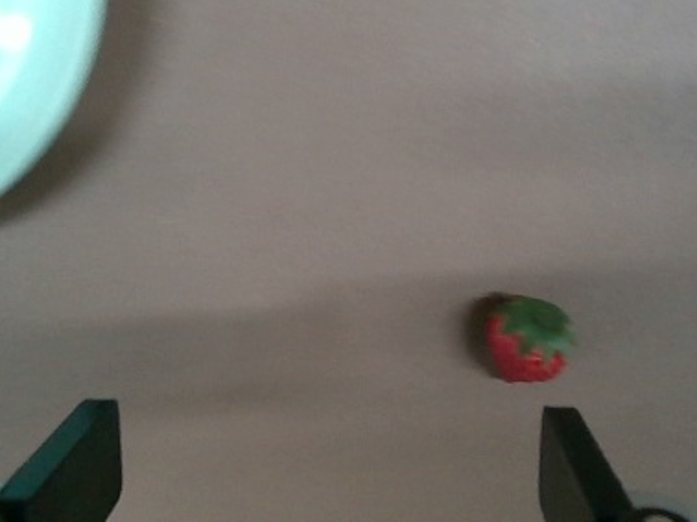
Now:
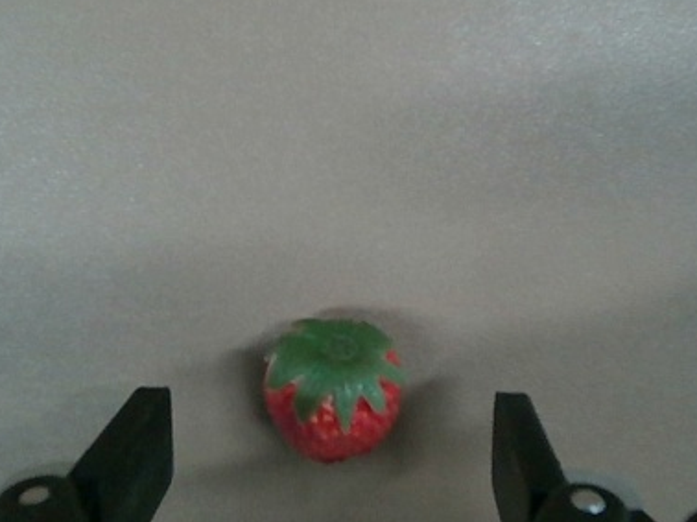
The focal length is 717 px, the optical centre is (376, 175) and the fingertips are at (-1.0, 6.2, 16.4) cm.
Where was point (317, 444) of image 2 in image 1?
[527, 373]
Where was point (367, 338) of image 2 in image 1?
[558, 315]
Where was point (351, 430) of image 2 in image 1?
[548, 367]
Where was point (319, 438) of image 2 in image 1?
[529, 369]
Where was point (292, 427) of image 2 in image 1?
[508, 360]
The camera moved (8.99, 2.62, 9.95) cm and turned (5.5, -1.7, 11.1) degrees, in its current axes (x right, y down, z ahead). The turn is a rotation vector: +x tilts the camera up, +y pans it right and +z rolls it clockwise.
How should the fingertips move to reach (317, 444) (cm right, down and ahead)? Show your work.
Same point in image 1: (527, 373)
Lens distortion: small
Corrected for the turn = (527, 373) rotated by (-5.5, 1.7, -11.1) degrees = (598, 414)
Disparity in x = 598 - 317 = 281 px
Pixels from centre = 598 - 376 = 222 px
Depth = (focal length · move right - pixels from centre · move ahead) / disparity = (717 · 8.99 - 222 · 9.95) / 281 = (6445.83 - 2208.9) / 281 = 4236.93 / 281 = 15.1 cm
Right of the camera = (x - centre x) · depth / focal length = (317 - 376) · 15.1 / 717 = -1.2 cm
Down from the camera = (y - centre y) · depth / focal length = (444 - 175) · 15.1 / 717 = 5.7 cm
Offset = (right, down, depth) - fingertips = (-1.2, 5.7, 15.1) - (-1.0, 6.2, 16.4) = (-0.2, -0.5, -1.3) cm
Between the fingers? yes
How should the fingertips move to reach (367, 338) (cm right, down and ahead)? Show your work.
Same point in image 1: (558, 315)
Lens distortion: small
Corrected for the turn = (558, 315) rotated by (-5.5, 1.7, -11.1) degrees = (616, 348)
Disparity in x = 616 - 367 = 249 px
Pixels from centre = 616 - 376 = 240 px
Depth = (focal length · move right - pixels from centre · move ahead) / disparity = (717 · 8.99 - 240 · 9.95) / 249 = (6445.83 - 2388) / 249 = 4057.83 / 249 = 16.3 cm
Right of the camera = (x - centre x) · depth / focal length = (367 - 376) · 16.3 / 717 = -0.2 cm
Down from the camera = (y - centre y) · depth / focal length = (338 - 175) · 16.3 / 717 = 3.7 cm
Offset = (right, down, depth) - fingertips = (-0.2, 3.7, 16.3) - (-1.0, 6.2, 16.4) = (0.8, -2.5, -0.1) cm
Between the fingers? no
